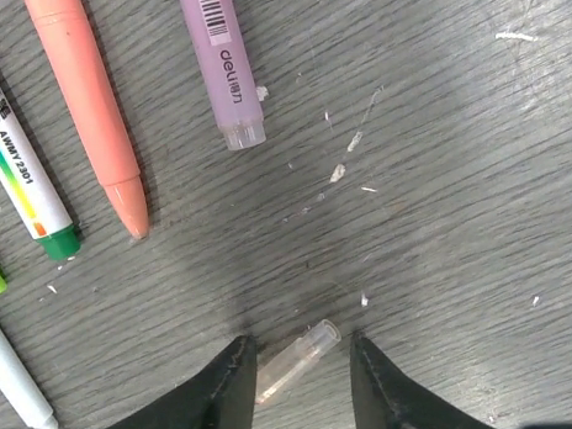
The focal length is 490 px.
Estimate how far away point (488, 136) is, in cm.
12.1
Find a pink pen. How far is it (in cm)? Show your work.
Position in the image: (207, 5)
Edge pixels: (201, 70), (247, 57)
Apparent span = √((247 - 201)² + (70 - 57)²) = 48 px
True span ≈ 1.1 cm
Depth = focal length × true span / apparent span = 490 × 1.1 / 48 = 11.2 cm
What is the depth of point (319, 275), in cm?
14.0
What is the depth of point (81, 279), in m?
0.145
